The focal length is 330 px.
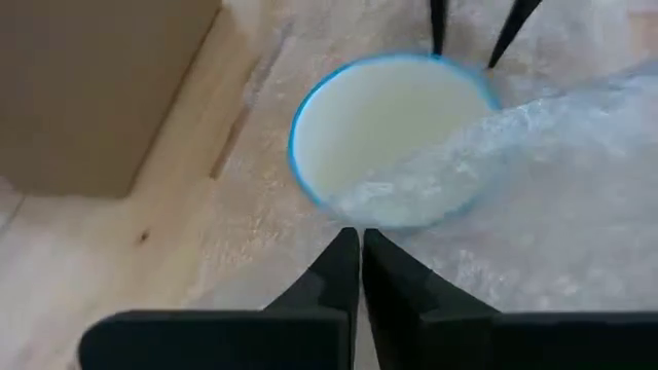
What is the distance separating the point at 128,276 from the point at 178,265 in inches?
1.52

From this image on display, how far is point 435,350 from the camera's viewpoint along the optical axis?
0.165 feet

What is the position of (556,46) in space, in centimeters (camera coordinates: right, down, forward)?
(18.7, -11.7, 27.3)

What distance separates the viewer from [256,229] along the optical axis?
24.0 centimetres

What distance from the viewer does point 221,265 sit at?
23.1 cm

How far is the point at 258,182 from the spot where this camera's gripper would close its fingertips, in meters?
0.164

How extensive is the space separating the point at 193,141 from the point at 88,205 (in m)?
0.099

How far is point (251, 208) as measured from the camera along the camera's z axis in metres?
0.248

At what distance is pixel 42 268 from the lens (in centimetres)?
25.1

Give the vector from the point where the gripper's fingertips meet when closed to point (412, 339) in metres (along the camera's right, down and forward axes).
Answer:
(0.004, 0.008, -0.050)

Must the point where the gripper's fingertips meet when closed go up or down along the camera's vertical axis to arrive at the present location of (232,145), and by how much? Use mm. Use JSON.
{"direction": "up", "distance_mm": 55}

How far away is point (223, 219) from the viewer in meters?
0.247

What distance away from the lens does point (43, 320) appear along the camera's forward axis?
0.762 ft

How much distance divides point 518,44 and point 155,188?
32.7 centimetres

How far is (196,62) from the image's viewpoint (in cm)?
33.3

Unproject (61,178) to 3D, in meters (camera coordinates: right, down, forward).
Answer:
(-0.200, -0.007, 0.243)

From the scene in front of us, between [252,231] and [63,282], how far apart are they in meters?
0.147

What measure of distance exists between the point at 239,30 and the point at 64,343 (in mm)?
309

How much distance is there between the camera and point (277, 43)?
32.9 cm

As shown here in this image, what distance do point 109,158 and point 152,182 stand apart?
35mm

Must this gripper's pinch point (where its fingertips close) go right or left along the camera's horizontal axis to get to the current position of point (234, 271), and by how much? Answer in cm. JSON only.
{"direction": "left", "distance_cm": 7.6}

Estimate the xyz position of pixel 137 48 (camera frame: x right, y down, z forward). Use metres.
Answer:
(-0.157, -0.112, 0.265)
